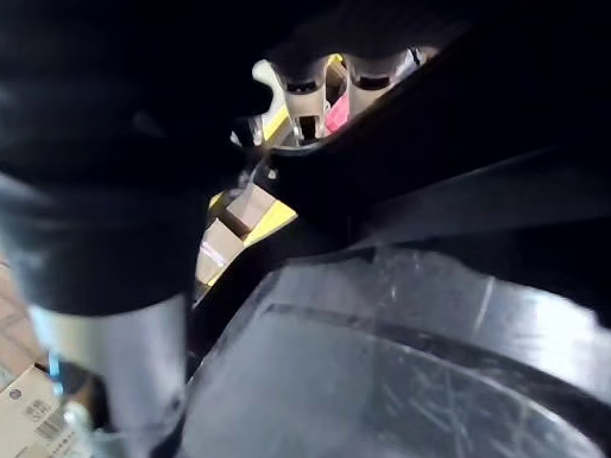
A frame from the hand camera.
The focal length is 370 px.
[INFO] the spot at x=398, y=434 observed depth (cm): 8.0
[INFO] the spot at x=602, y=338 observed depth (cm): 6.6
[INFO] the spot at x=479, y=409 observed depth (cm): 7.1
[INFO] the spot at x=524, y=165 observed depth (cm): 8.7
[INFO] the spot at x=493, y=341 observed depth (cm): 7.8
[INFO] the spot at x=293, y=404 observed depth (cm): 12.6
[INFO] sensor-to-spot at x=527, y=291 distance (cm): 7.8
[INFO] Distance (the spot at x=493, y=341, the spot at x=293, y=404) (cm): 7.4
